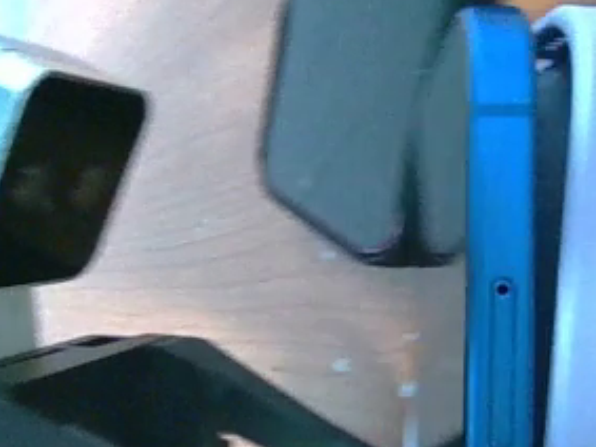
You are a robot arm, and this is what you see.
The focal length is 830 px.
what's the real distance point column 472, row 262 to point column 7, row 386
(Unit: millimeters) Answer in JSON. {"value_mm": 96}
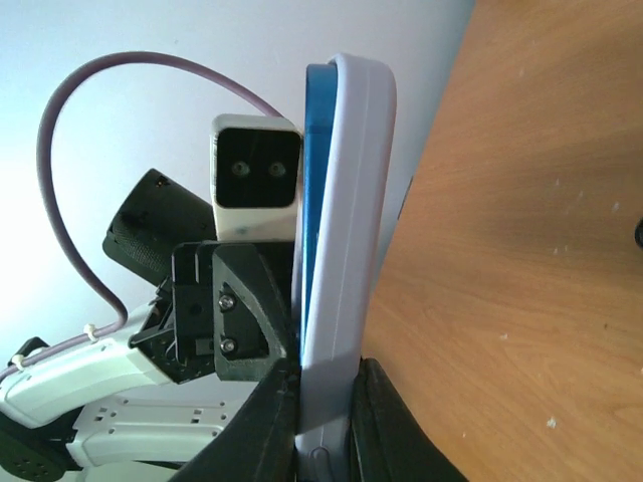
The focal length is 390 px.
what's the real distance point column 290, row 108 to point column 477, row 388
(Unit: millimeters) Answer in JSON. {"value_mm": 546}
